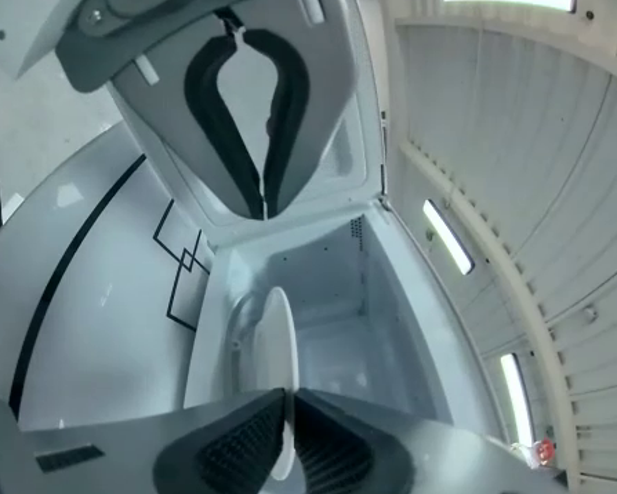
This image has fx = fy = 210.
dist pixel (290, 278) to pixel (399, 142) (cm) = 385.4
sensor-to-pixel (222, 362) distance (cm) = 17.6
nearest to cam (pixel (290, 278)|pixel (479, 367)) = pixel (479, 367)
real distance pixel (479, 367) to pixel (320, 284) (cm) = 29.1
far object pixel (320, 284) vs pixel (166, 287) = pixel (320, 284)
depth to pixel (331, 116) (cm) = 9.8
pixel (399, 142) z-depth (cm) = 335.3
